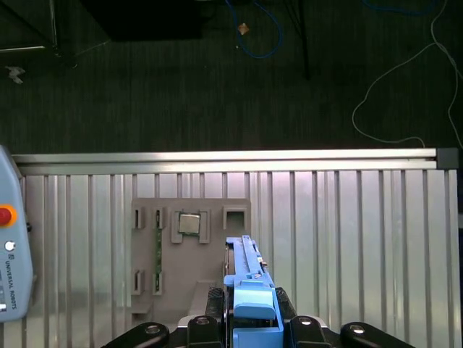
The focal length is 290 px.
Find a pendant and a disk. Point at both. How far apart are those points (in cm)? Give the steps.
Pendant: pixel (14, 254), depth ≈ 46.2 cm
Disk: pixel (250, 289), depth ≈ 12.9 cm
Difference across the image ≈ 37.2 cm
Depth difference = 46.2 - 12.9 = 33.3 cm
Distance = sqrt(difference across the image^2 + depth difference^2) = sqrt(37.2^2 + 33.3^2) = 49.9 cm
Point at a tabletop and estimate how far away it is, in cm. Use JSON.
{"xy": [347, 239], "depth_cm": 50.6}
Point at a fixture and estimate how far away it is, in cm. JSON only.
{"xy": [184, 262], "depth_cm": 49.1}
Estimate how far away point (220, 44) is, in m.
1.35
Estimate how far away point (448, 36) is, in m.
1.37
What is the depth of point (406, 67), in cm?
136.2
